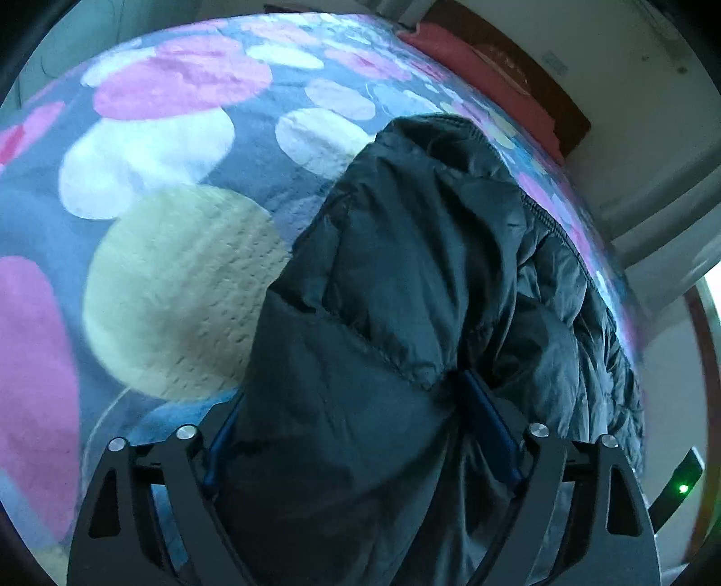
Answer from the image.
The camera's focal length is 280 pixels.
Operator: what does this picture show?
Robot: a gripper over a dark puffy garment on a bed with a colourful spotted cover.
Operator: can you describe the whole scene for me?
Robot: a dark, shiny quilted garment is lying on a bed covered in a blue sheet with pink, white and yellowish spots. two dark gripper fingers reach in from the bottom of the view, and there's something red by a brown headboard at the far end. pale walls and a light-coloured curtain are off to the right.
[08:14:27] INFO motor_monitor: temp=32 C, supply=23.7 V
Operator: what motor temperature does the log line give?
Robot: 32 c
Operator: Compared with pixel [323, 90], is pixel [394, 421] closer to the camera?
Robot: Yes.
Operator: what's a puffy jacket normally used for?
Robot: keeping warm in cold weather
